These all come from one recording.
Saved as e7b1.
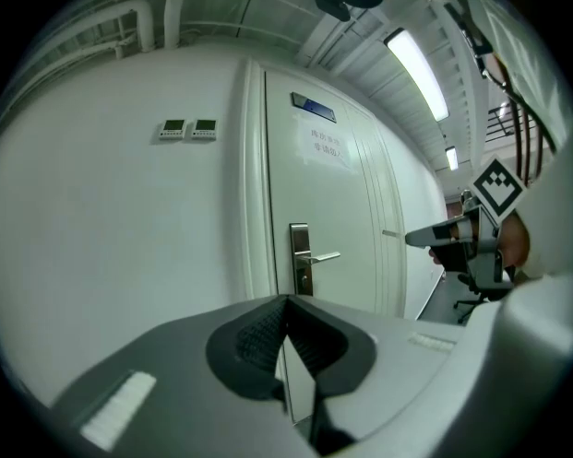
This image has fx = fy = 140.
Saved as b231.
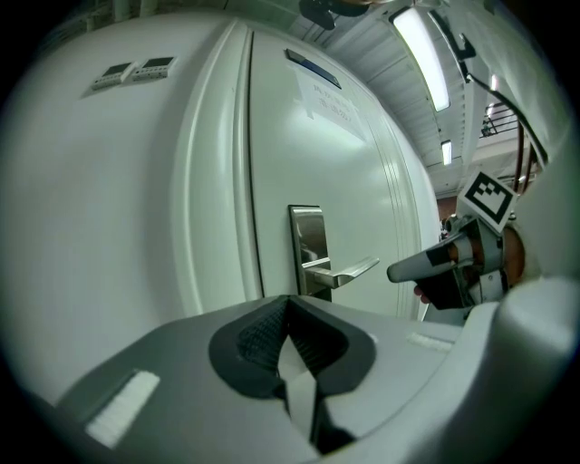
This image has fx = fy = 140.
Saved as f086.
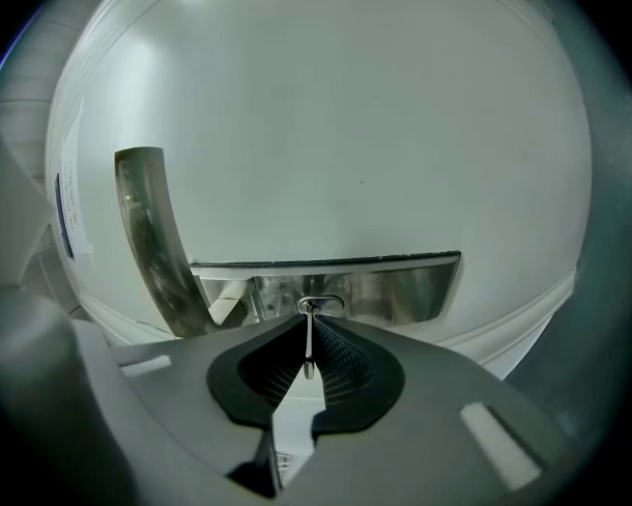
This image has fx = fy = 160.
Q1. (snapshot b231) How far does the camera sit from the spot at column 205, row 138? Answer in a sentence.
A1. The spot at column 205, row 138 is at a depth of 15 centimeters.

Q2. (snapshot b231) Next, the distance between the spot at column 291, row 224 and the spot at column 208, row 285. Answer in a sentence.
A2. The spot at column 291, row 224 and the spot at column 208, row 285 sit about 15 centimeters from each other.

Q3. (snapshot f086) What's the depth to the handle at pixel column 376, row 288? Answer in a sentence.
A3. Looking through the camera, the handle at pixel column 376, row 288 is about 12 centimeters away.

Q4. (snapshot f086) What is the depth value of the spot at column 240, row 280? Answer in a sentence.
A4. In camera coordinates, the spot at column 240, row 280 has a depth of 12 centimeters.

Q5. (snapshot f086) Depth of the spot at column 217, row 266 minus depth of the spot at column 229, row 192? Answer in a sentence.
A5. Depth-wise, the spot at column 217, row 266 exceeds the spot at column 229, row 192 by 2 centimeters.

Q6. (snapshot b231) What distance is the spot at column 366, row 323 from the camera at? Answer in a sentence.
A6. The camera sees the spot at column 366, row 323 at a depth of 6 centimeters.

